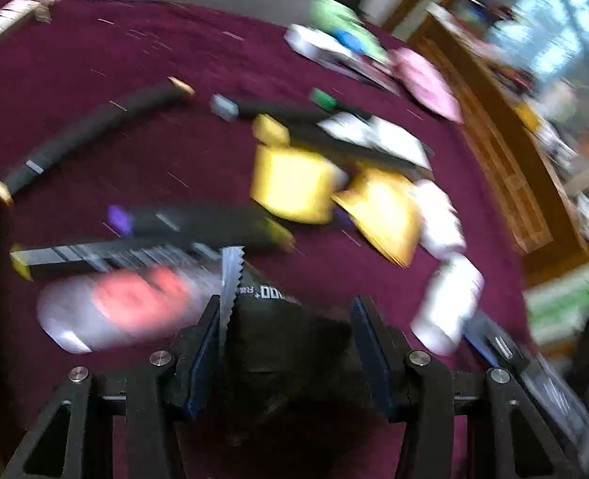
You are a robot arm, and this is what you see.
> Depth to pixel (417, 233), please. (in inches)
9.4 in
> Give the pixel coordinates of a black foil pouch. Write NOT_FOUND for anything that's not in the picture.
(286, 335)
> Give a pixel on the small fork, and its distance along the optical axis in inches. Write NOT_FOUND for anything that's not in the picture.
NOT_FOUND
> At which pixel can you see the maroon table, and how far away, in inches? Write NOT_FOUND for anything that's not in the picture.
(98, 67), 6.3 in
> Can you see the yellow packet? True or false?
true
